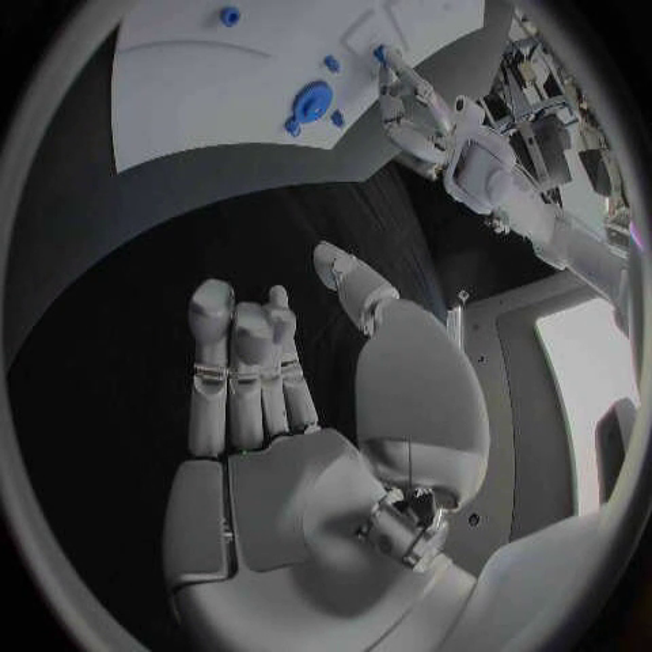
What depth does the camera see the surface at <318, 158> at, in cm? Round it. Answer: around 37 centimetres
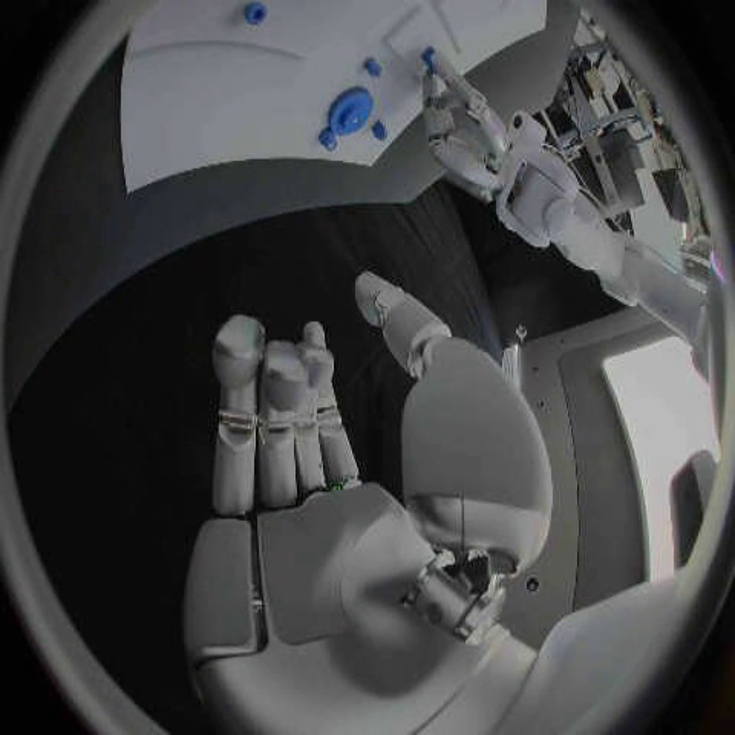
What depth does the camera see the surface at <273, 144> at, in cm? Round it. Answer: around 17 centimetres
